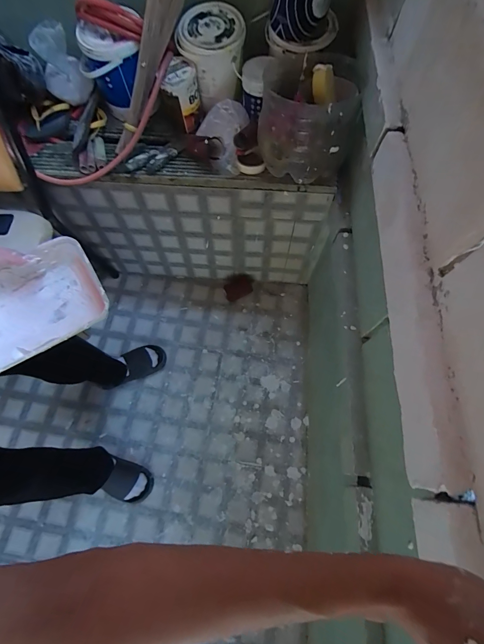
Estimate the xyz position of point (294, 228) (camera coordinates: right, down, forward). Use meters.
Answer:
(0.180, -0.316, 1.056)

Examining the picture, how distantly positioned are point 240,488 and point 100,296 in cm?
92.8

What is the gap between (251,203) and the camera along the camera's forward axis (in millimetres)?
949

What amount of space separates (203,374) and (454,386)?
36.98 inches

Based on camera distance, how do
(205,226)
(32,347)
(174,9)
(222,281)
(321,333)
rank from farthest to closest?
1. (222,281)
2. (321,333)
3. (205,226)
4. (174,9)
5. (32,347)

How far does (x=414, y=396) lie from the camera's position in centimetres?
44.0

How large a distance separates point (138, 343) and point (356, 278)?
88.1 cm

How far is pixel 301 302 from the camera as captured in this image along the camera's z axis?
4.299 feet

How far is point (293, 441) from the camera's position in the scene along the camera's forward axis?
1.128 m

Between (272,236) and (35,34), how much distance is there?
0.795 m

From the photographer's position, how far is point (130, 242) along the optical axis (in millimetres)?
1150

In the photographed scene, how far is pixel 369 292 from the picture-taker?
2.339 ft

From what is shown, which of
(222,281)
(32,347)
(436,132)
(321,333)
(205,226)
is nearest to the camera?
(32,347)

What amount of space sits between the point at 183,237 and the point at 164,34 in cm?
53.5

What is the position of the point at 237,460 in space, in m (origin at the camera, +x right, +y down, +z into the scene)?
(-0.015, 0.500, 1.100)

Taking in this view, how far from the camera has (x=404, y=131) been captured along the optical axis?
0.583m

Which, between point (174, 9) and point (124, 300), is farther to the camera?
point (124, 300)

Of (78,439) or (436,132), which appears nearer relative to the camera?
(436,132)

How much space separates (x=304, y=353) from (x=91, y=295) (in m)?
0.966

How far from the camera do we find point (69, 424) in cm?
112.7

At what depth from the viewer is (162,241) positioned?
1.133 m

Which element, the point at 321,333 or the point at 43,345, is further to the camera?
the point at 321,333

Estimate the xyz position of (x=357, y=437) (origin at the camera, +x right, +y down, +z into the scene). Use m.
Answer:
(0.236, 0.237, 0.628)
